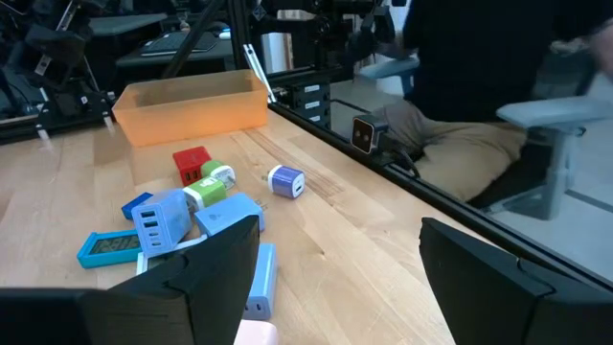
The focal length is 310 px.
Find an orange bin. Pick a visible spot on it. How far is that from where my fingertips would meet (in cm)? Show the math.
Where the fingertips would meet: pixel (338, 230), depth ≈ 11.0 cm
Orange bin: pixel (187, 108), depth ≈ 51.2 cm
Ahead = object depth − fingertip depth = 51.2 − 11.0 = 40.2 cm
Right of the fingertips ≈ -21.2 cm
Down from the fingertips ≈ -13.0 cm
Straight-line distance = √(ahead² + right² + down²) = √(40.2² + (-21.2)² + (-13.0)²) = 47.3 cm
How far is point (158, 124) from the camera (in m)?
0.51
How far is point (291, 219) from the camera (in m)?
0.34
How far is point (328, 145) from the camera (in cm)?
49.7
